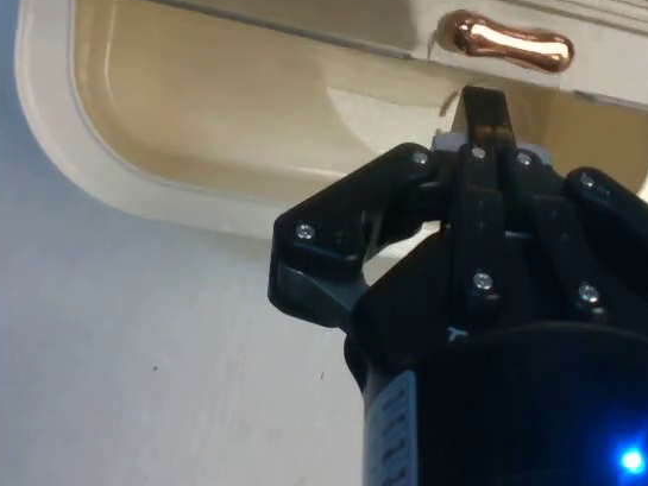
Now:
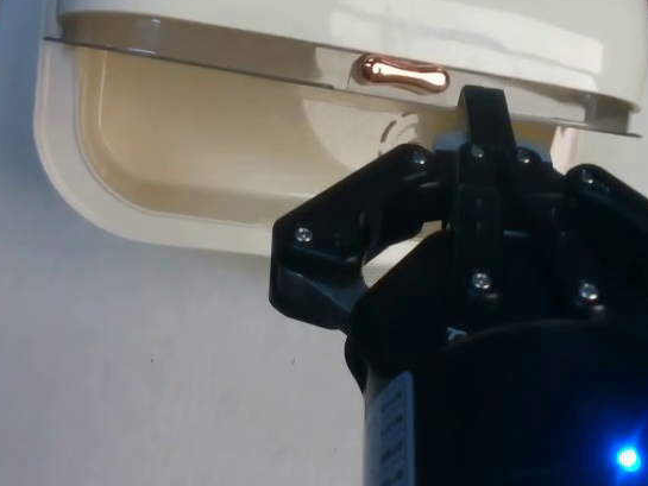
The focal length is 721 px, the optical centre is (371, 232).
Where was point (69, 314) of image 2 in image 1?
[61, 302]
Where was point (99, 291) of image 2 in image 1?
[97, 276]
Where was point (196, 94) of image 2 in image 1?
[219, 47]
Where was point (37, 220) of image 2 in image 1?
[26, 190]
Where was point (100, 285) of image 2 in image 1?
[99, 270]
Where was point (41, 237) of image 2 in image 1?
[30, 210]
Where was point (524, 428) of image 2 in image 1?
on the gripper
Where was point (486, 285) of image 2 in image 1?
moved
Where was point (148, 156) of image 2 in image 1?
[159, 118]
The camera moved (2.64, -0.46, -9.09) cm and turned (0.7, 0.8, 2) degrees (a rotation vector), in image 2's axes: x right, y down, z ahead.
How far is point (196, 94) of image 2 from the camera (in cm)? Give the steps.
In image 1: (219, 47)
Lens distortion: small
With the camera's turn undone = (219, 47) rotated by (-0.7, -0.8, -2) degrees = (203, 61)
Parallax in y = 61 - 94 = -33 px
Pixels from centre = 61 - 232 = -171 px
Depth = (focal length * move down - pixels from centre * move ahead) / parallax = (721 * (-0.46) - (-171) * (-9.09)) / (-33) = (-331.66 - 1554.39) / (-33) = -1886.05 / (-33) = 57.2 cm
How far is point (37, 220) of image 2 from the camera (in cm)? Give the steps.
In image 1: (26, 190)
Lens distortion: small
With the camera's turn undone = (26, 190) rotated by (-0.7, -0.8, -2) degrees = (13, 211)
Parallax in x = 13 - 37 = -24 px
Pixels from centre = 13 - 371 = -358 px
Depth = (focal length * move right - pixels from centre * move ahead) / parallax = (721 * 2.64 - (-358) * (-9.09)) / (-24) = (1903.44 - 3254.22) / (-24) = -1350.78 / (-24) = 56.3 cm
